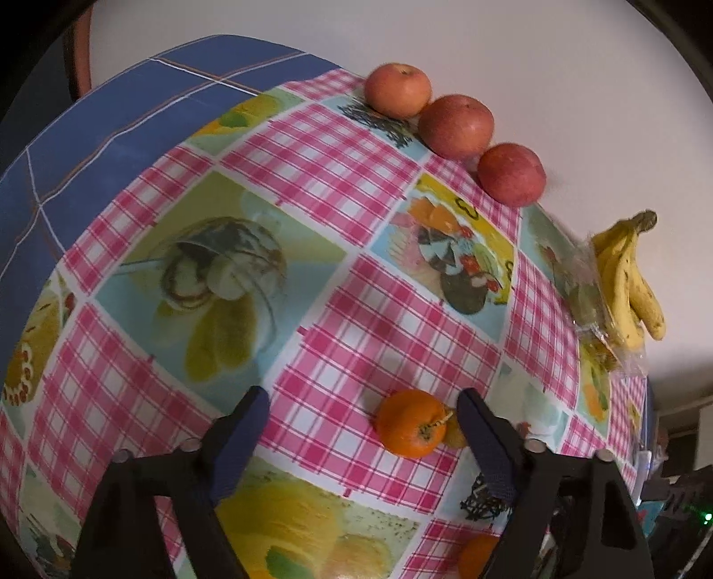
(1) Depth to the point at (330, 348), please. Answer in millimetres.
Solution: The point at (330, 348) sits about 145 millimetres away.
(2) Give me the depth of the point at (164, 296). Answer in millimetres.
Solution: I'd estimate 121 millimetres.
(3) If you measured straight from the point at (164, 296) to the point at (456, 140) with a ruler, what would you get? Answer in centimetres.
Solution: My estimate is 27.2 centimetres.
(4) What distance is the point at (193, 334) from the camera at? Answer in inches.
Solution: Depth: 4.8 inches.
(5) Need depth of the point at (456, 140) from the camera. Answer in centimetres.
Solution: 21.6 centimetres from the camera.
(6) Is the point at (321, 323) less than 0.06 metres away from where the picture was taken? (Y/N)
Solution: N.
